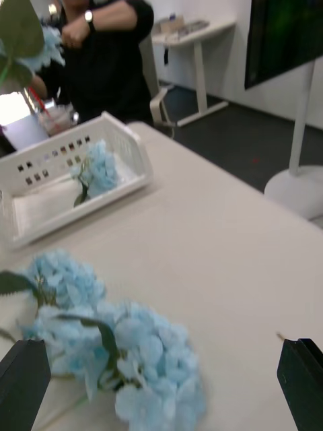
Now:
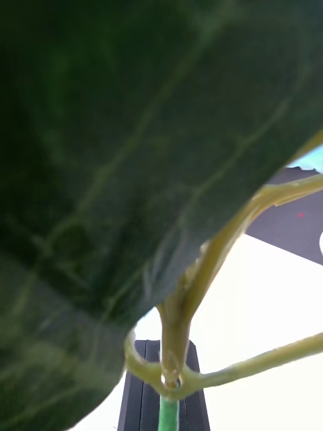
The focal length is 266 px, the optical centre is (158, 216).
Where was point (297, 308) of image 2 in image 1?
[216, 220]
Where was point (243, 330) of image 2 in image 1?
[162, 233]
